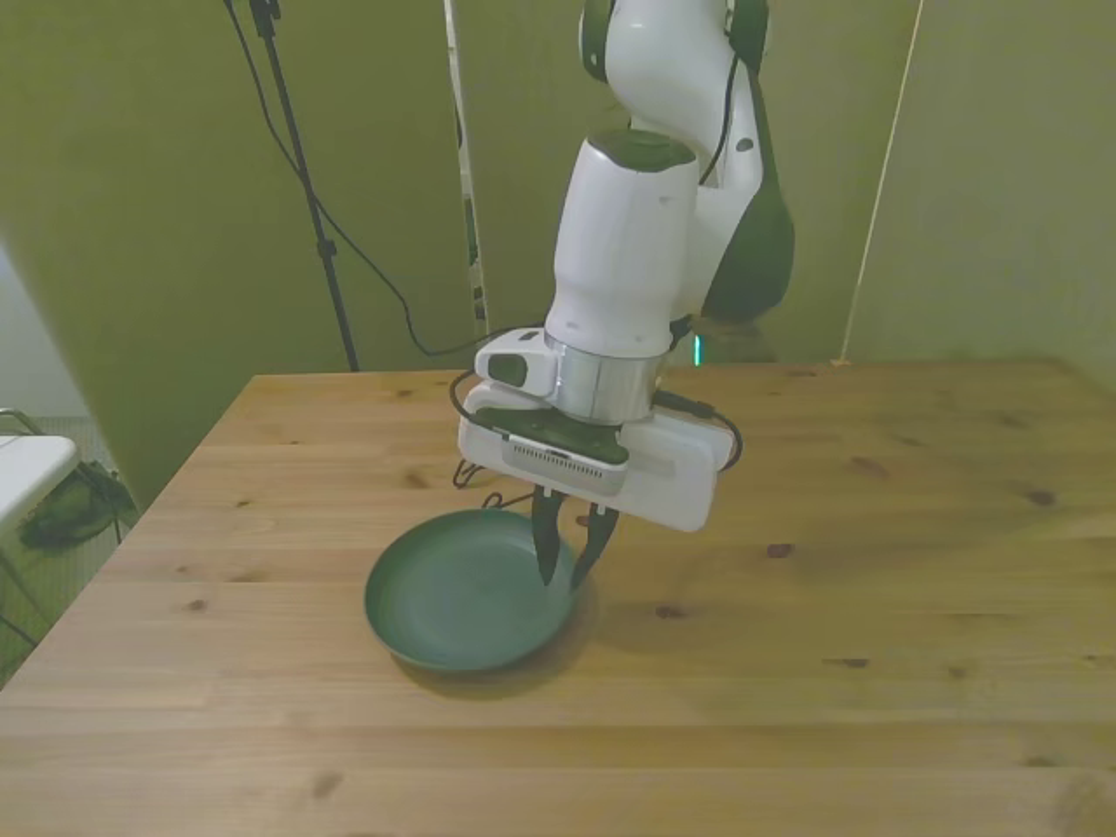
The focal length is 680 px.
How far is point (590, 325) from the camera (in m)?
0.429
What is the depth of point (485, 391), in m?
0.495
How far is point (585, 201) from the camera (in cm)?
40.5
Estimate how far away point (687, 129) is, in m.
0.612
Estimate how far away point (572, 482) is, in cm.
50.2
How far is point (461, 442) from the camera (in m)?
0.526
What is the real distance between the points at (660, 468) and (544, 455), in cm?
8.6
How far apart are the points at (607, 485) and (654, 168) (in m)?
0.219
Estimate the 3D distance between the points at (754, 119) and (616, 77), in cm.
14.1
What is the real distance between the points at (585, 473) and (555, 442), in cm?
3.2
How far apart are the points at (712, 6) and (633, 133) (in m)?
0.292
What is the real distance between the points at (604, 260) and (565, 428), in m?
0.133
